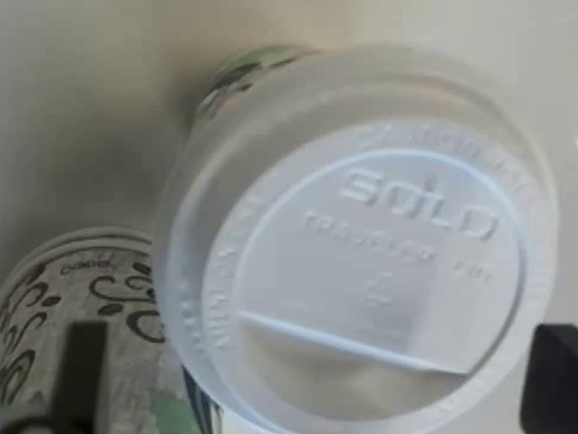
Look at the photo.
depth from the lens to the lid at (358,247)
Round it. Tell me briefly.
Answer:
It's about 18 cm away.
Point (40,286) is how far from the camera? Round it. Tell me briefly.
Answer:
28 cm.
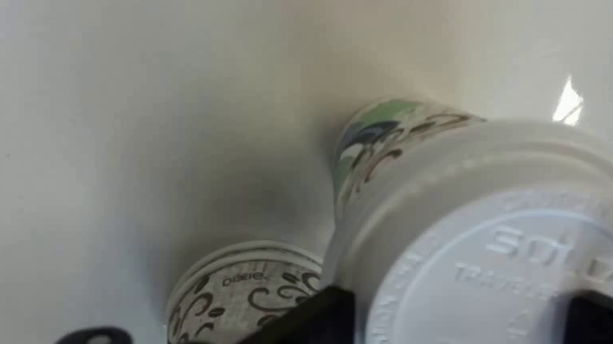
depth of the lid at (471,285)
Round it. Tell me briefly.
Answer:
It's about 13 cm away.
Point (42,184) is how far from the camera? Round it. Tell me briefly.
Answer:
24 cm.
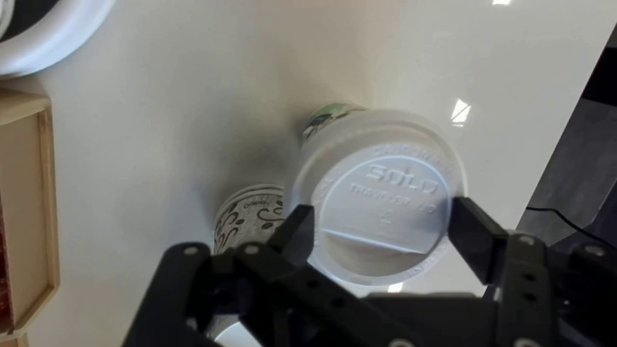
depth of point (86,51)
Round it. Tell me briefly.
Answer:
It's about 23 cm away.
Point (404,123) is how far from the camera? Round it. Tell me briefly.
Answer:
15 cm.
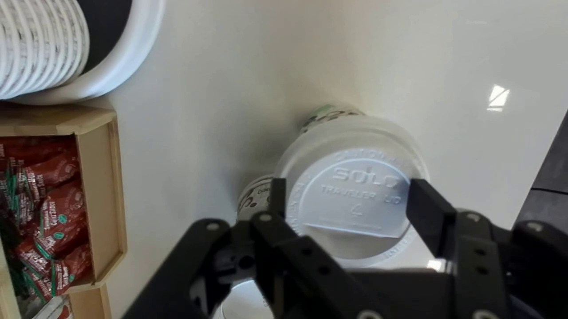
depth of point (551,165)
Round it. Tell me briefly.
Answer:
It's about 117 cm away.
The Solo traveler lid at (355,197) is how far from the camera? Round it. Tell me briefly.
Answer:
17 cm.
